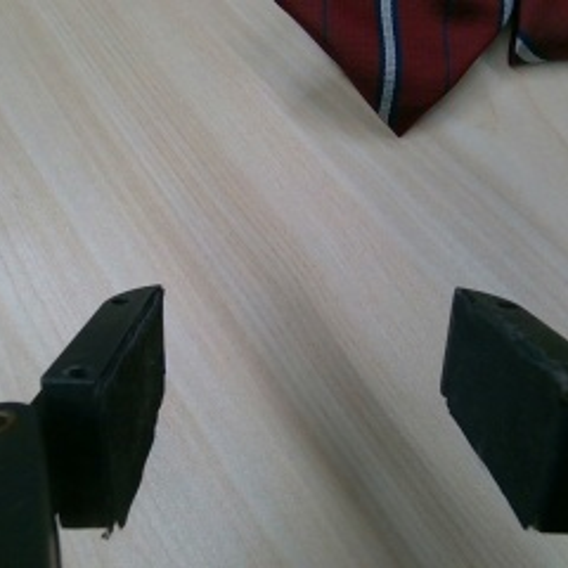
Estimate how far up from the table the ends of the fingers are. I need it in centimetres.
4.8
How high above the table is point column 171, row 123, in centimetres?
0.0
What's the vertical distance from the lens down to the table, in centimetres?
15.9
